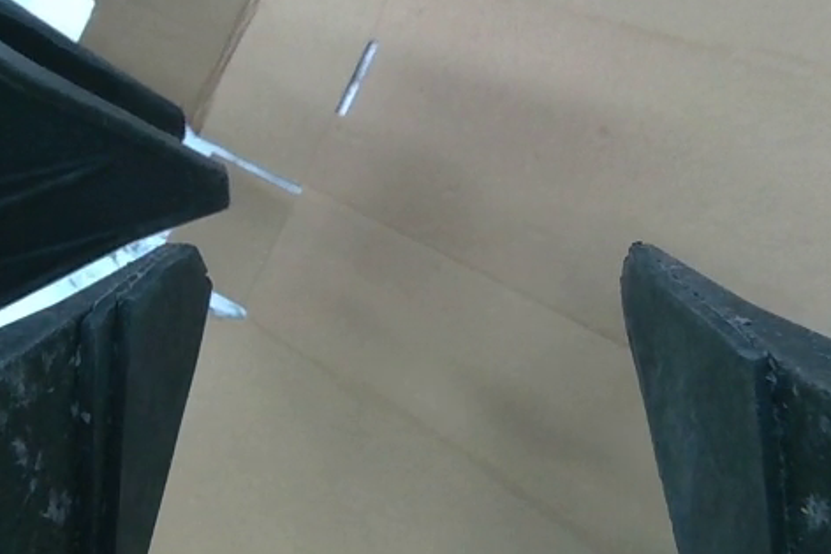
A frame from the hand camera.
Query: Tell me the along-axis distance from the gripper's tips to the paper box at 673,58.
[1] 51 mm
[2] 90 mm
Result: [2] 90 mm
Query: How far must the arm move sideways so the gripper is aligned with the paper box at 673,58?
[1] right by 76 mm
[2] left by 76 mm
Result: [1] right by 76 mm
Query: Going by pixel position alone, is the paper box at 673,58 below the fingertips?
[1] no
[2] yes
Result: [1] no
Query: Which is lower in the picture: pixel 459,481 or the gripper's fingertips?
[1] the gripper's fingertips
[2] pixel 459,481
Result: [2] pixel 459,481
